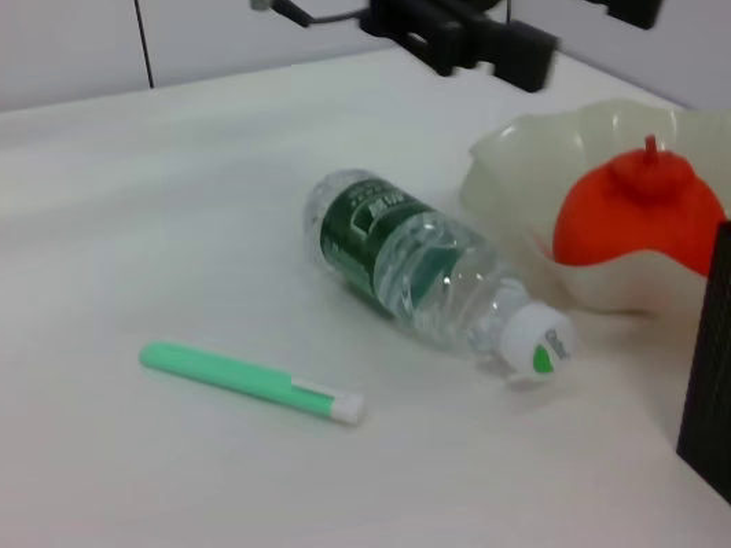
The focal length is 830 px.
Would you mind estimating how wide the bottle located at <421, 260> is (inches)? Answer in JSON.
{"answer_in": 2.4}
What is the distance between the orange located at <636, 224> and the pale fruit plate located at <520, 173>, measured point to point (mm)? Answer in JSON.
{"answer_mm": 96}
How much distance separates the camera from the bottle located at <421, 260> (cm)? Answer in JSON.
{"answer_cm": 41.0}
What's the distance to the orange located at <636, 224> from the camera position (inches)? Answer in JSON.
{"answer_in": 17.0}
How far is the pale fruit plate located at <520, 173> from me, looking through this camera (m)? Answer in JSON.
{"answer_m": 0.514}
